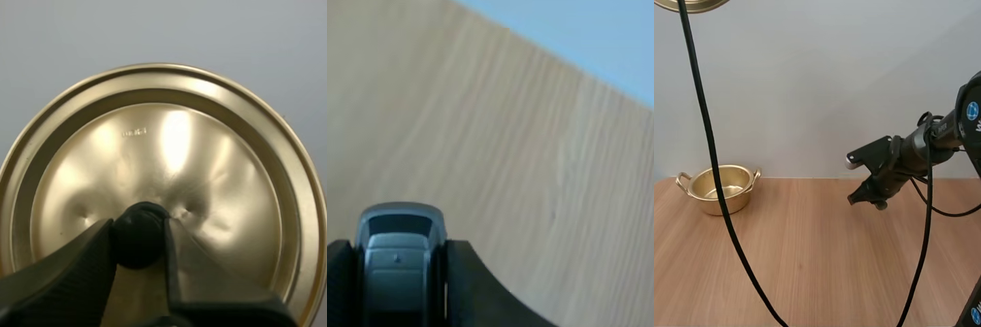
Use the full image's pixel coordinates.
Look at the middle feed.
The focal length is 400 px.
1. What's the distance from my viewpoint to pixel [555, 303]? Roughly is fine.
204 mm
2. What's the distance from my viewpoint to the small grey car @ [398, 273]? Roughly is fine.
104 mm
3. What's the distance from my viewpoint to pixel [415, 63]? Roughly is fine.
217 mm
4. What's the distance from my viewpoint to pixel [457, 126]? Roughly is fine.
215 mm
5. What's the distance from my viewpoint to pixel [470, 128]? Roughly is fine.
217 mm
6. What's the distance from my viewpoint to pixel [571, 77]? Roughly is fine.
250 mm
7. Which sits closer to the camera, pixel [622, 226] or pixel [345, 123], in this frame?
pixel [345, 123]
